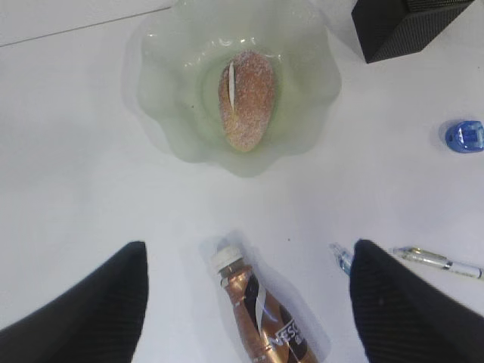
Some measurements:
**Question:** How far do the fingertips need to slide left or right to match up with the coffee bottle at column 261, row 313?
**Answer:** right 0.015 m

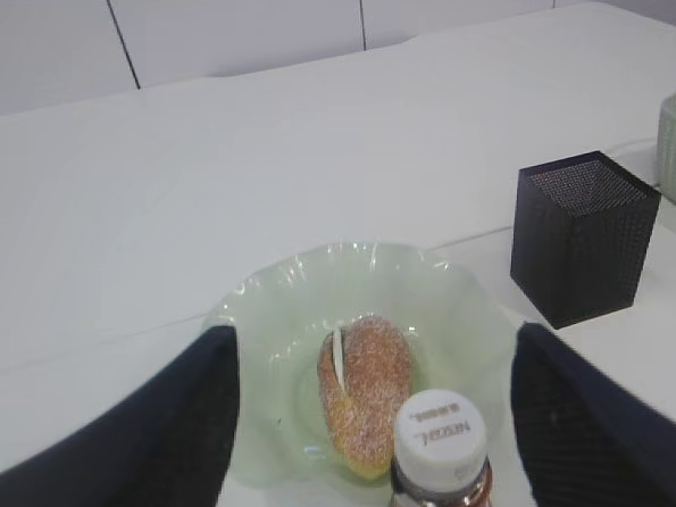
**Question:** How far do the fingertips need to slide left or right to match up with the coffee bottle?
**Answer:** right 0.023 m

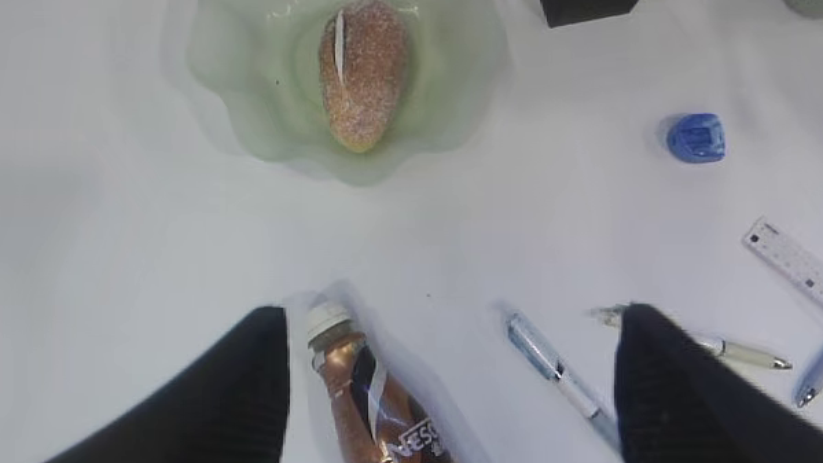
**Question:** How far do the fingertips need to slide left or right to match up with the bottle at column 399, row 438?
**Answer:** left 0.028 m

